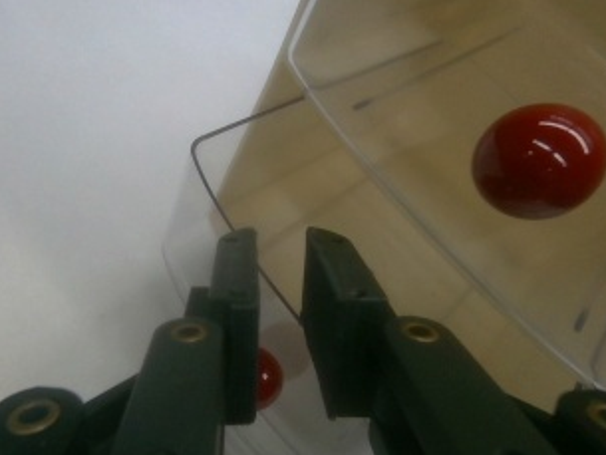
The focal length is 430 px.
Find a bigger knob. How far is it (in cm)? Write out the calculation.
Pixel: (539, 159)
Opposite edges: (498, 119), (581, 202)
Size in the image = sqrt((581 - 498)^2 + (202 - 119)^2) = 117 px
Real size ≈ 1.7 cm
Distance from the camera = focal length * real size / size in the image = 430 * 1.7 / 117 = 6.2 cm
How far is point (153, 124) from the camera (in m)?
0.233
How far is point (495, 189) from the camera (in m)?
0.067
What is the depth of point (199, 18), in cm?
29.4
